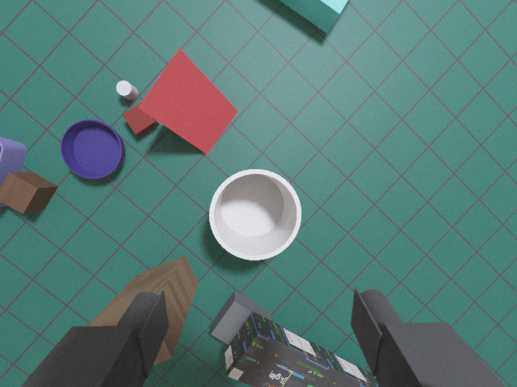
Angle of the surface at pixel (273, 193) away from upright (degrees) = 90°
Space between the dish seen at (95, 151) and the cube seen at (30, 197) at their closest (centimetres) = 3 cm
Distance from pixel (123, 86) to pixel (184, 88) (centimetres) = 9 cm
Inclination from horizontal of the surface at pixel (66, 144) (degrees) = 81°
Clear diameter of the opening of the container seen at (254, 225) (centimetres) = 8 cm
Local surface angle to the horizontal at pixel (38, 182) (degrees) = 89°
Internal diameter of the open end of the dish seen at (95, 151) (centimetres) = 6 cm
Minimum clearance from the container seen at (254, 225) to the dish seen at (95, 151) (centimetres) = 12 cm
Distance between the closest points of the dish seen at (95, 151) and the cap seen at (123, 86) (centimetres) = 4 cm
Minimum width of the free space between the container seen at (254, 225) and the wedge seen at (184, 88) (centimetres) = 4 cm
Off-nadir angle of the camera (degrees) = 7°
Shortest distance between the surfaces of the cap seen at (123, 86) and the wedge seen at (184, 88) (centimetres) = 4 cm
